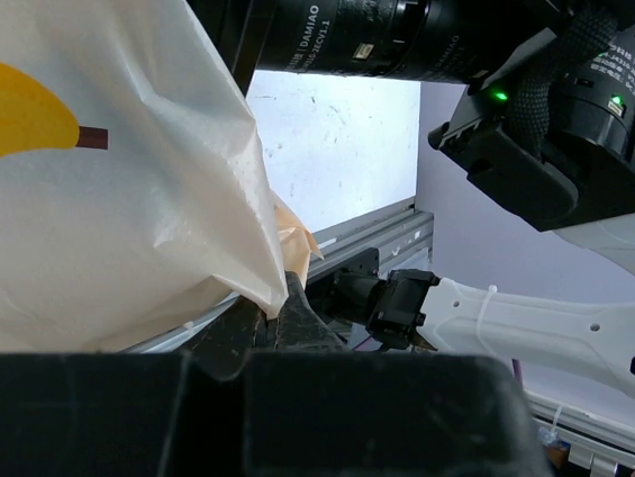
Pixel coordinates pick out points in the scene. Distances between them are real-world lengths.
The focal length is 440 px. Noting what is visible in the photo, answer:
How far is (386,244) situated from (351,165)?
16.6 centimetres

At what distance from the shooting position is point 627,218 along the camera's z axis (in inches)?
7.62

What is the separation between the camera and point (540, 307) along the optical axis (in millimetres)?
404

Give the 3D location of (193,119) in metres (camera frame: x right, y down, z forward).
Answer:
(-0.034, -0.033, 0.120)

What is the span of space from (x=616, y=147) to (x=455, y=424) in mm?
175

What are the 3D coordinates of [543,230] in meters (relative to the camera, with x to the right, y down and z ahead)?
(0.105, -0.004, 0.210)

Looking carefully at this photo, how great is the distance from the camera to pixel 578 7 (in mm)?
140

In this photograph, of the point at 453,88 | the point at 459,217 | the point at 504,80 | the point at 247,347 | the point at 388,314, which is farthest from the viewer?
the point at 459,217

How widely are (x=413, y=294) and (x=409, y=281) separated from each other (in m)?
0.017

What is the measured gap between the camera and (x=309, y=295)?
0.542m

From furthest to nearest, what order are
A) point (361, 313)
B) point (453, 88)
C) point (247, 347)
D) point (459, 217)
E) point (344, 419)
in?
1. point (459, 217)
2. point (453, 88)
3. point (361, 313)
4. point (247, 347)
5. point (344, 419)

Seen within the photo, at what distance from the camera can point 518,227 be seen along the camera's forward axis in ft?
2.322

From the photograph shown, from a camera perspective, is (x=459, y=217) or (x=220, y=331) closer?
(x=220, y=331)

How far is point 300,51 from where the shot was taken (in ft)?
0.487

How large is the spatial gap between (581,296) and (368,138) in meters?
0.413

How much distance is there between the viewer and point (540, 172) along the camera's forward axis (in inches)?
6.72

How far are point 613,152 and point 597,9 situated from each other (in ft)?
0.173

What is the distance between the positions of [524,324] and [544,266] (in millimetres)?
345

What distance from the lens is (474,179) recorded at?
0.187 metres

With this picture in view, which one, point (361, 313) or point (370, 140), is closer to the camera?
point (361, 313)

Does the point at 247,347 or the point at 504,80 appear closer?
the point at 247,347

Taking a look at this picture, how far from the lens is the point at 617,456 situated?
67.2cm

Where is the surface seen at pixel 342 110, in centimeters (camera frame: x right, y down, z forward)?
(3.0, -15.5, 53.5)
